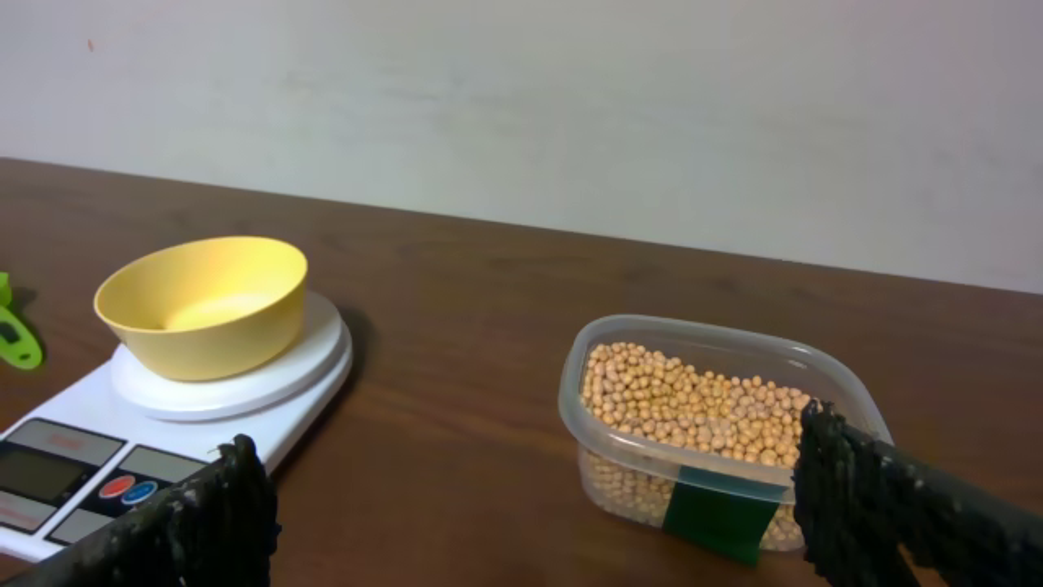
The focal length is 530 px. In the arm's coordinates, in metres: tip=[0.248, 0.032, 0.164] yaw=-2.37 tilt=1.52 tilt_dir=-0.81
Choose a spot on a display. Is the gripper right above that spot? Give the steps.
Display: pixel (38, 475)
Spot straight below the gripper: below the image
Offset right in the image ≈ -0.243 m
Offset up in the image ≈ 0.130 m
Image right, in the arm's axes = (cos(yaw), sin(yaw)) = (cos(-2.37), sin(-2.37)) = (-0.717, -0.697)
Image up, in the arm's axes = (-sin(yaw), cos(yaw)) = (0.697, -0.717)
Move = offset right * image right + offset up * image up = -0.243 * (-0.717, -0.697) + 0.130 * (0.697, -0.717) = (0.265, 0.076) m
New position = tip + move = (0.248, 0.032) + (0.265, 0.076) = (0.513, 0.108) m
Length of the move = sqrt(0.265^2 + 0.076^2) = 0.276 m
Lined up (within 0.02 m)? 0.276 >= 0.02, so no
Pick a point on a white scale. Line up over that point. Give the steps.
White scale: pixel (132, 429)
Spot straight below the gripper: below the image
Offset right in the image ≈ -0.211 m
Offset up in the image ≈ 0.159 m
Image right, in the arm's axes = (cos(yaw), sin(yaw)) = (cos(-2.37), sin(-2.37)) = (-0.717, -0.697)
Image up, in the arm's axes = (-sin(yaw), cos(yaw)) = (0.697, -0.717)
Move = offset right * image right + offset up * image up = -0.211 * (-0.717, -0.697) + 0.159 * (0.697, -0.717) = (0.262, 0.033) m
New position = tip + move = (0.248, 0.032) + (0.262, 0.033) = (0.510, 0.065) m
Length of the move = sqrt(0.262^2 + 0.033^2) = 0.264 m
Lined up before moving (within 0.02 m)? 0.264 >= 0.02, so no
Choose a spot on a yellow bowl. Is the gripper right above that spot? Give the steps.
Yellow bowl: pixel (201, 307)
Spot straight below the gripper: below the image
Offset right in the image ≈ -0.218 m
Offset up in the image ≈ 0.257 m
Image right, in the arm's axes = (cos(yaw), sin(yaw)) = (cos(-2.37), sin(-2.37)) = (-0.717, -0.697)
Image up, in the arm's axes = (-sin(yaw), cos(yaw)) = (0.697, -0.717)
Move = offset right * image right + offset up * image up = -0.218 * (-0.717, -0.697) + 0.257 * (0.697, -0.717) = (0.335, -0.032) m
New position = tip + move = (0.248, 0.032) + (0.335, -0.032) = (0.583, 0.000) m
Length of the move = sqrt(0.335^2 + (-0.032)^2) = 0.337 m
Lined up (within 0.02 m)? 0.337 >= 0.02, so no
